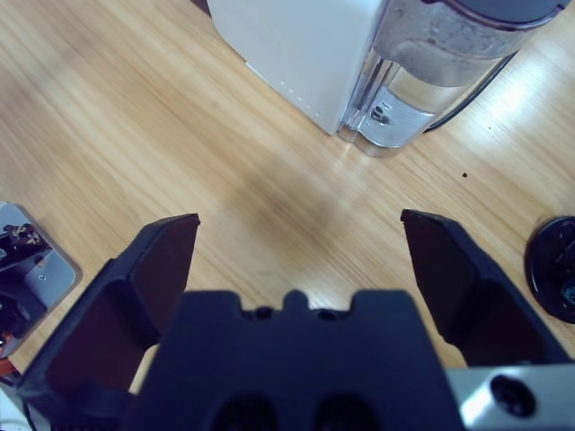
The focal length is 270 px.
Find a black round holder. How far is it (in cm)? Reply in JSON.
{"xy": [550, 253], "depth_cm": 26.5}
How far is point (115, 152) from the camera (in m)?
0.271
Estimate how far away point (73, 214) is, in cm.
26.1
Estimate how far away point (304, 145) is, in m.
0.281
